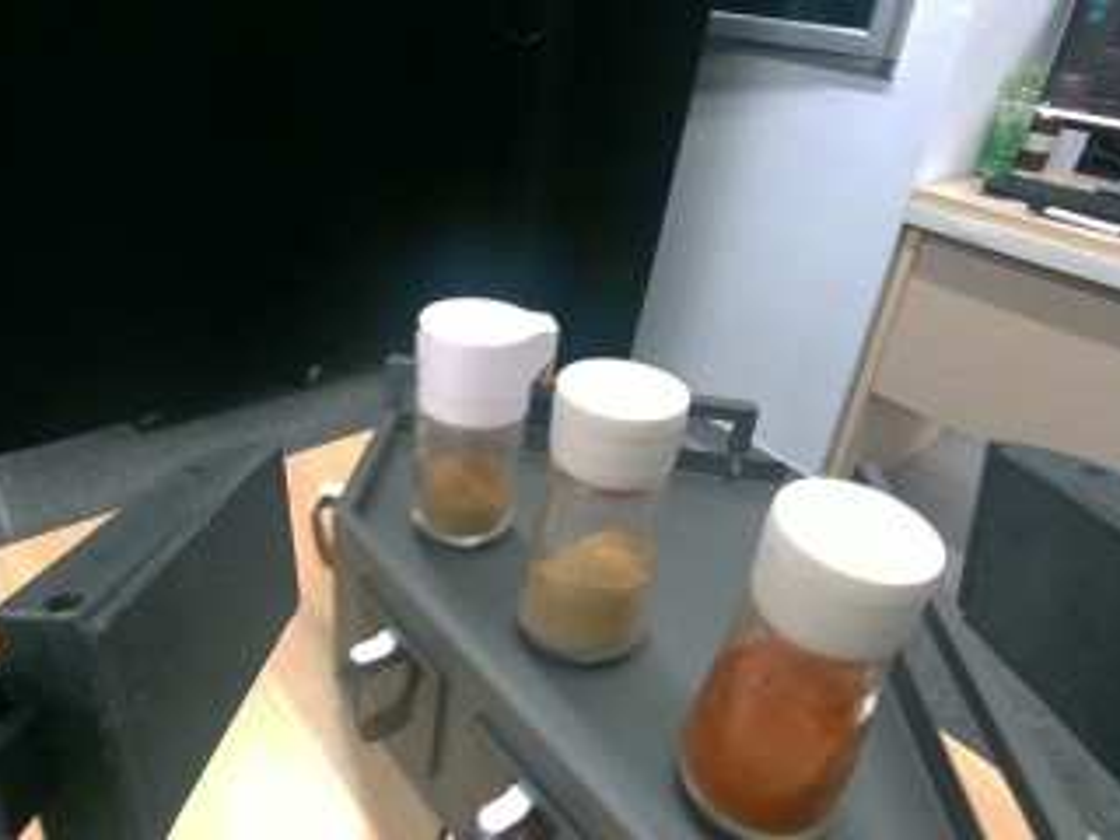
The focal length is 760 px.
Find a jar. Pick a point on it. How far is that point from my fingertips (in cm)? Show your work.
Where the fingertips would meet: at (618, 479), depth ≈ 11.2 cm
Jar: at (852, 551), depth ≈ 24.1 cm
Forward = object depth - fingertip depth = 24.1 - 11.2 = 12.9 cm
Right of the fingertips ≈ 8.5 cm
Down from the fingertips ≈ 3.2 cm
Total distance = √(forward² + right² + down²) = √(12.9² + 8.5² + 3.2²) = 15.8 cm
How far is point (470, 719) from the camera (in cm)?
35.2
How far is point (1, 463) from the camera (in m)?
1.612
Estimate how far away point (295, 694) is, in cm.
50.1
